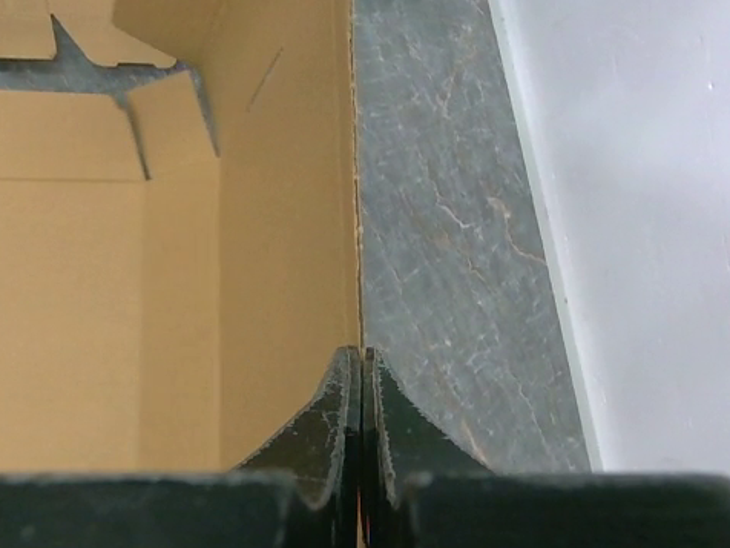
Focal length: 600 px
From the camera, how far is the point at (55, 257) (mm)? Number only.

404

Find the depth of the point at (365, 62). Measure in mm. Number only.

583

What is the direct line distance between the point at (447, 109) and the point at (594, 54) (mm)? Number only.

160

Give me the depth of the point at (447, 109). Measure in mm. Number only.

629

Distance from camera to the point at (430, 54): does it exceed 400 mm?

Yes.

Would you say the point at (594, 54) or the point at (413, 464) is farther from the camera?

point at (594, 54)

Find the depth of the point at (59, 409). Measure in mm. Number only.

388

